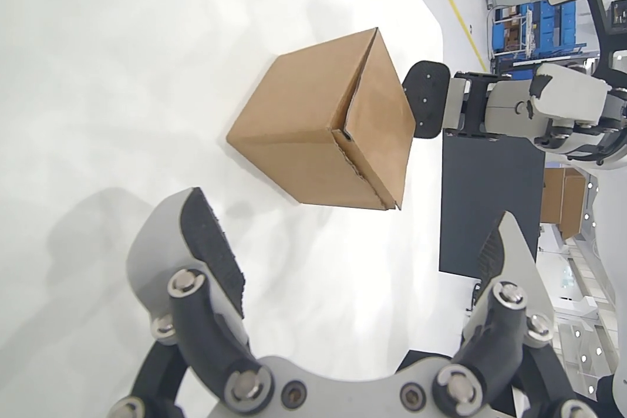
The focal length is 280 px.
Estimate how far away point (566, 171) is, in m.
1.02
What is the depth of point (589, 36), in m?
5.45
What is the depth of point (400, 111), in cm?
18.5
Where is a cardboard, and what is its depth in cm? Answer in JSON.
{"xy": [327, 124], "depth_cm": 13.2}
